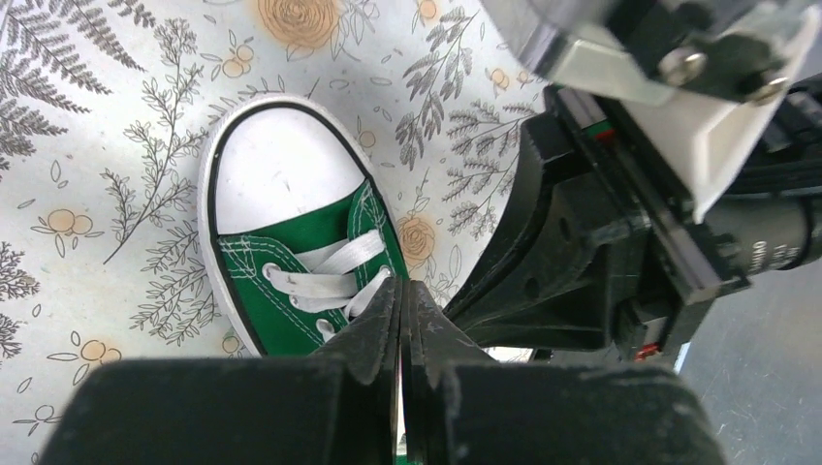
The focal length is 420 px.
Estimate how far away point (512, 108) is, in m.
0.275
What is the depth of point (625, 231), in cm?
10.5
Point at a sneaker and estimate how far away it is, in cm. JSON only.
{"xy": [298, 236], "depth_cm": 18.4}
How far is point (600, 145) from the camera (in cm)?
11.6
